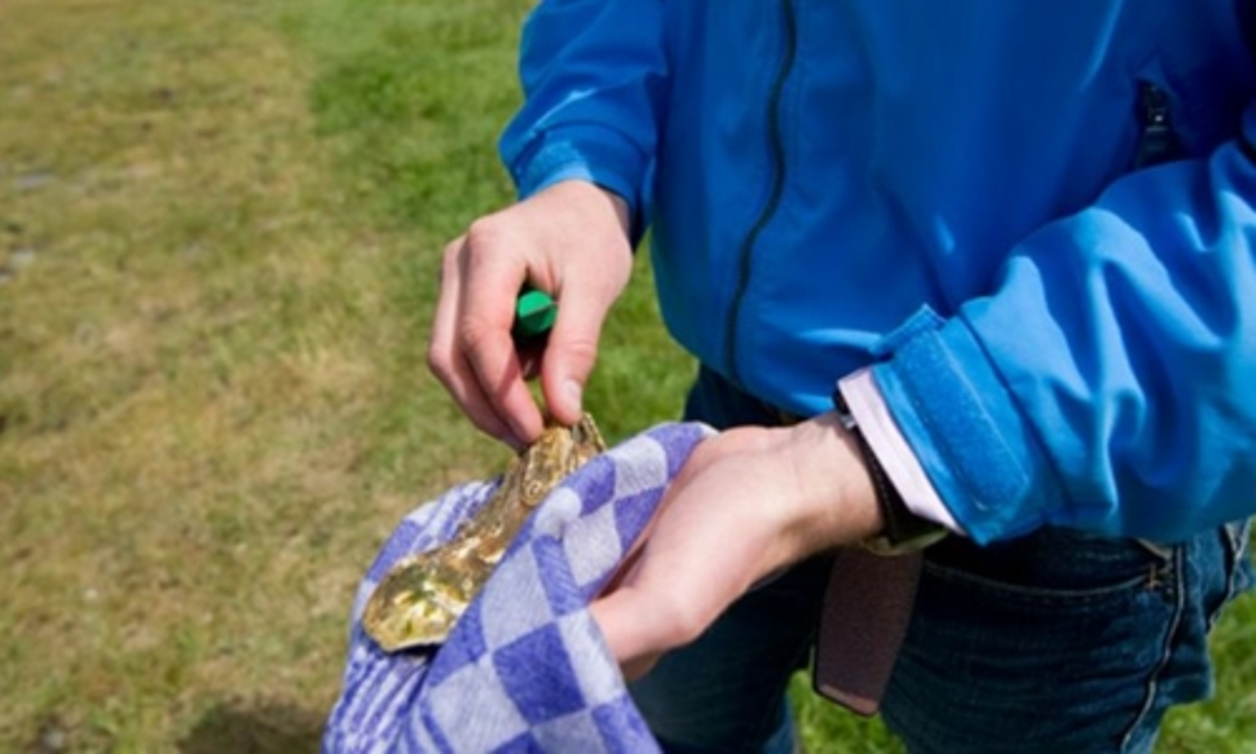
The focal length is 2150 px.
Operator: longest dimension the oyster @ x=473, y=544
Don't use digits.
Robot: Fifteen centimetres
Operator: Checking: how far is the oyster @ x=473, y=544 from the jacket cuff @ x=965, y=428? Don't use digits.
Robot: Twenty-six centimetres
